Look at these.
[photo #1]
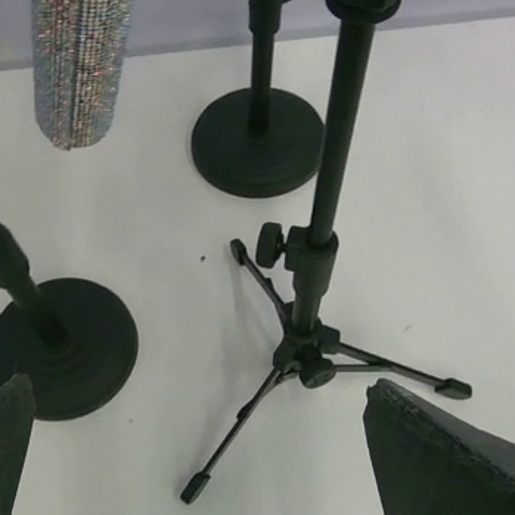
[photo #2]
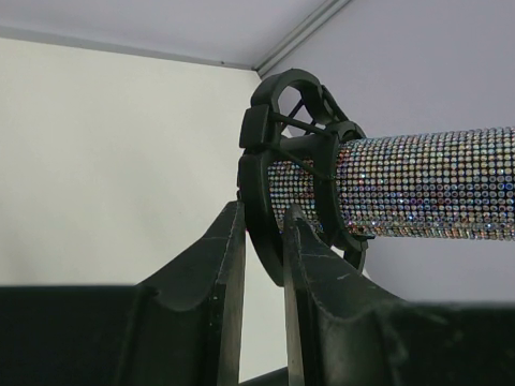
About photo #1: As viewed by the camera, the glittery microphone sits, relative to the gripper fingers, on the left.
